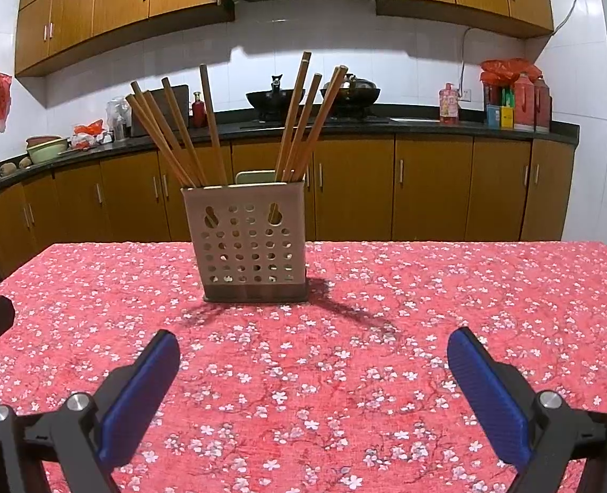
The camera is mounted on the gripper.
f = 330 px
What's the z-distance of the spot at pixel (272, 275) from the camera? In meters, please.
That's 0.373 meters.
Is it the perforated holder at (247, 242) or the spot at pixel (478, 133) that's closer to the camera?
The perforated holder at (247, 242), it seems.
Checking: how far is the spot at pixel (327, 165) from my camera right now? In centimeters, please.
146.7 centimeters from the camera.
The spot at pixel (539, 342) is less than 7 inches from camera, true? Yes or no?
no
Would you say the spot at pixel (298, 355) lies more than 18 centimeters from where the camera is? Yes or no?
yes
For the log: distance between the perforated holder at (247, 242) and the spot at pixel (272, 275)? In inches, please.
They're about 1.9 inches apart.
